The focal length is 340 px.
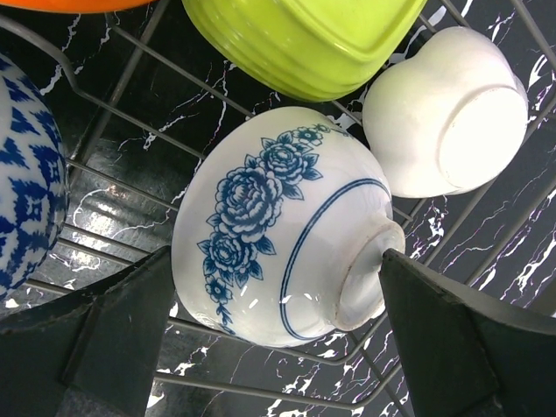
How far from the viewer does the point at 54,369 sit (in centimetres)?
6.8

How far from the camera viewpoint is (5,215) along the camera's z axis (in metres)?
0.098

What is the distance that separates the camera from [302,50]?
12.6 centimetres

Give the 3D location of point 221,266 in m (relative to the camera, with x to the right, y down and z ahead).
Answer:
(-0.020, 0.021, 0.123)

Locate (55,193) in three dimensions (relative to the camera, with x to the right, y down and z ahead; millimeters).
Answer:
(-77, -5, 118)

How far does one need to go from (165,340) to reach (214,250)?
15.2 cm

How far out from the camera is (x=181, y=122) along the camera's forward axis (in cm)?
18.5

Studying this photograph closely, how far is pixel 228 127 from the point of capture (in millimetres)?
194

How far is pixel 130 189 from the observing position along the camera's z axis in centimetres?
19.0

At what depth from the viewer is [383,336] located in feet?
1.050

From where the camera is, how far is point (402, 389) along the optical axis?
37.0 cm

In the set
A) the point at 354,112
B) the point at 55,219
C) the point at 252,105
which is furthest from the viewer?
the point at 354,112

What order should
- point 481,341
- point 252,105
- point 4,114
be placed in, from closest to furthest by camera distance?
point 481,341
point 4,114
point 252,105

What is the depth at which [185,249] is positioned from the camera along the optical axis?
0.130 metres

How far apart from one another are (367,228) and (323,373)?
23.9 cm

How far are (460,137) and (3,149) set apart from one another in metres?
0.184

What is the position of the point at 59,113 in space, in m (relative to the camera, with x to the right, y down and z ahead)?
(-0.106, -0.046, 0.166)

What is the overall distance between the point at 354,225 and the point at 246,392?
0.749ft

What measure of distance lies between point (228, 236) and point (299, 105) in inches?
4.31

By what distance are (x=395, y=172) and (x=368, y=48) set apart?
0.083m

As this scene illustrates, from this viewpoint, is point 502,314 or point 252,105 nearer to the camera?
point 502,314

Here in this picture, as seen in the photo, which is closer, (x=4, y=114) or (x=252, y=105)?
(x=4, y=114)
